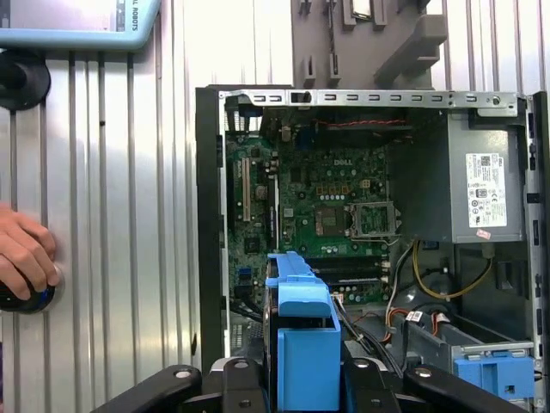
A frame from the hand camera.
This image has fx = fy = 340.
The distance from the camera to the point at (286, 212) is four hundred eighty millimetres.
The distance from the camera to the point at (418, 283) is four hundred sixty-six millimetres.
The distance from the camera to the point at (353, 224) is four hundred eighty-one millimetres.
The distance from the camera to the point at (156, 250) is four hundred eighty-two millimetres.
The distance from the camera to the point at (375, 288) is four hundred ninety millimetres.
The distance from the camera to the point at (123, 126) is four hundred eighty-four millimetres.
In camera coordinates, the point at (389, 78) has a depth of four hundred ninety-five millimetres.
